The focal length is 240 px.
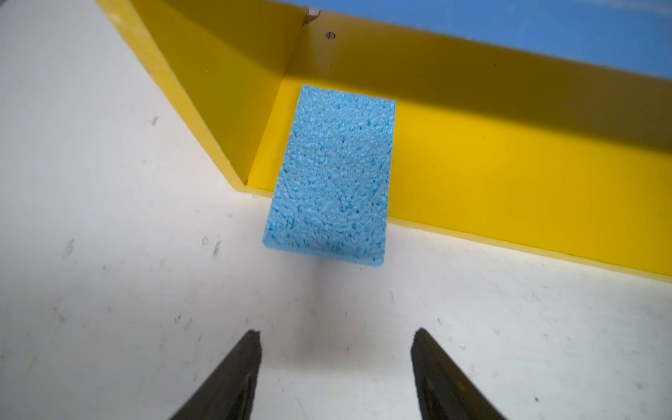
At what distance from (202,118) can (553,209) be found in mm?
241

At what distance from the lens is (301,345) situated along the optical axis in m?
0.149

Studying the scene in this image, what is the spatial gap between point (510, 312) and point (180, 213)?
24.3 centimetres

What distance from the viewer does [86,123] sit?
0.195m

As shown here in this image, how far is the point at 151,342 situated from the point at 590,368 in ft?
0.918

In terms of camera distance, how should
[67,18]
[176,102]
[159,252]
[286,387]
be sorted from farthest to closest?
[67,18] > [159,252] > [286,387] > [176,102]

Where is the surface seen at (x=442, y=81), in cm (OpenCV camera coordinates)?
(10.0, -10.7, 21.8)

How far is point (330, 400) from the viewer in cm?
13.9

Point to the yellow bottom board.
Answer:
(473, 163)

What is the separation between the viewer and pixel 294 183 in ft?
0.519

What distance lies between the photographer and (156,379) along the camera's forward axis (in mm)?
138

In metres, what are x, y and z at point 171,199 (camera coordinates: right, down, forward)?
(-0.122, -0.004, 0.177)

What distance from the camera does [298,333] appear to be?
0.495 feet

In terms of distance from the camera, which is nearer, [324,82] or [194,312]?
[194,312]

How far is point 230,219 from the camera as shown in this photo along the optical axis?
0.175 meters

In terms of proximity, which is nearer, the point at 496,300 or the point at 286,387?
the point at 286,387

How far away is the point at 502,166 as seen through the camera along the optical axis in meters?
0.189

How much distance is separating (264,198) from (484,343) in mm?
179
